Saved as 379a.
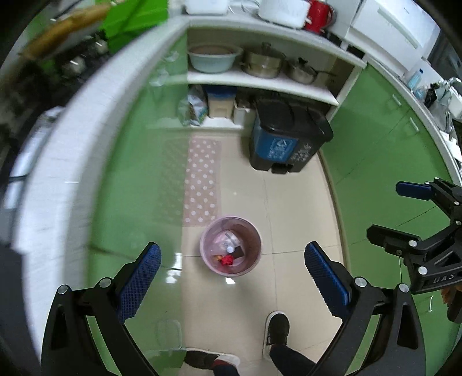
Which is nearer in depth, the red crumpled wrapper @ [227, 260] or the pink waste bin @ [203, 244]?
pink waste bin
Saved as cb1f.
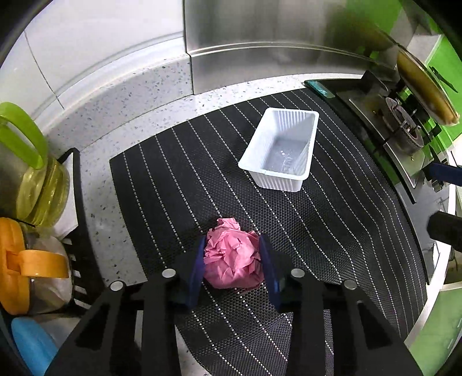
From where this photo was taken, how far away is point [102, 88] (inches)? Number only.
4.9
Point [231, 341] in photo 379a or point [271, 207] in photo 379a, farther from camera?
point [271, 207] in photo 379a
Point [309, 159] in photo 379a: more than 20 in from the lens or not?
Yes
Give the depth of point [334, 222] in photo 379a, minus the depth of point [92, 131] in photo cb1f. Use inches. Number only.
32.8
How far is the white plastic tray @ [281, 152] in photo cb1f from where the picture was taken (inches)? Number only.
6.8
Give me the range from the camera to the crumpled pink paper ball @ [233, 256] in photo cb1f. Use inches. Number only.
3.9
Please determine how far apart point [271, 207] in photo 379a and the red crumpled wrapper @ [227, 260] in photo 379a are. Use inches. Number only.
16.4
